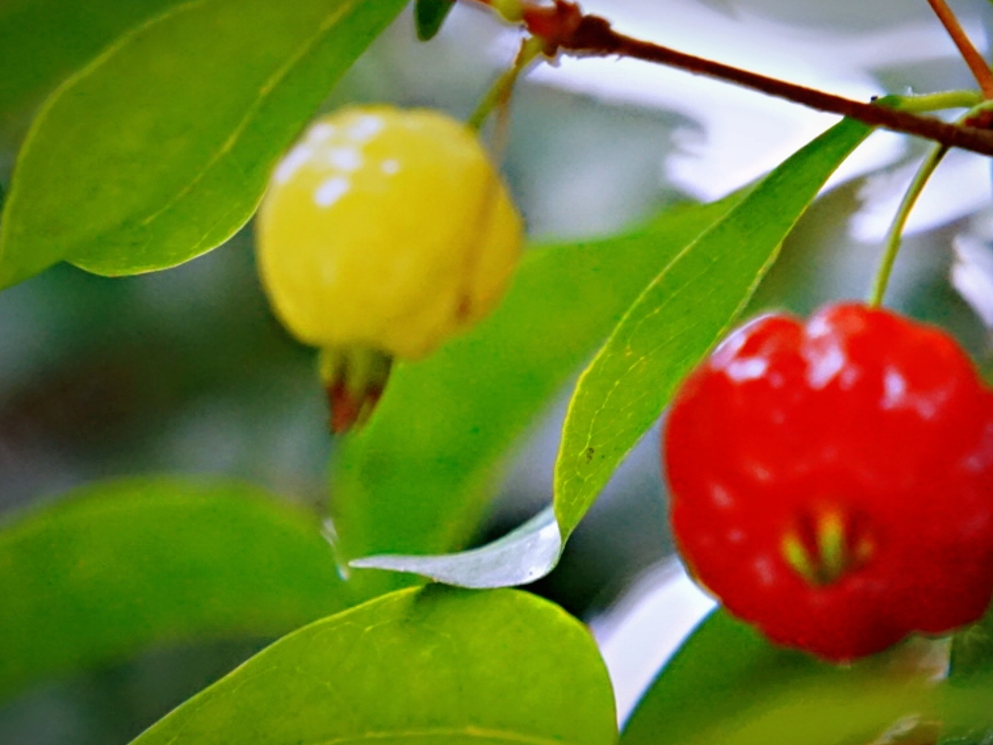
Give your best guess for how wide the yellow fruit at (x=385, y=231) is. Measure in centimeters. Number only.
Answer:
1.7
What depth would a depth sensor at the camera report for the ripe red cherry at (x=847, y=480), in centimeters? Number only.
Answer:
14.7
